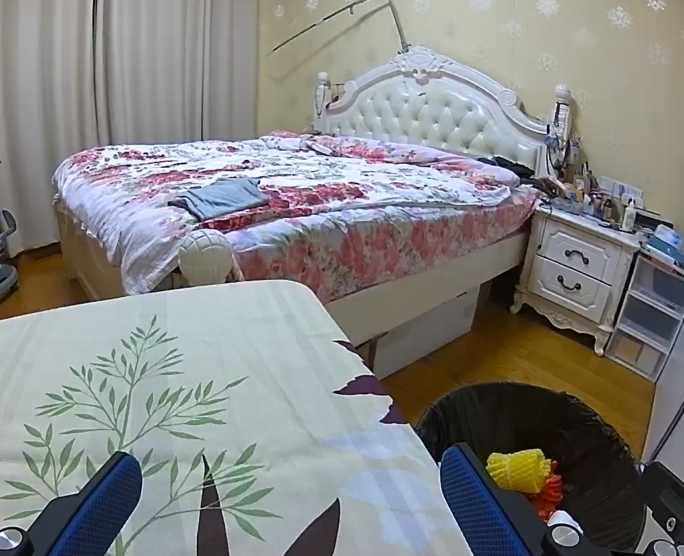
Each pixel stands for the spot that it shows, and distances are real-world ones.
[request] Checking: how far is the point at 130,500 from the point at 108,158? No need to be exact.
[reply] 7 feet
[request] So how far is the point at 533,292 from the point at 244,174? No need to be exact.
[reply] 5 feet
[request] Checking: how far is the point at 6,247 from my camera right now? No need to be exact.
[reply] 7 feet
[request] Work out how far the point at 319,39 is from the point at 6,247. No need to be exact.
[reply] 9 feet
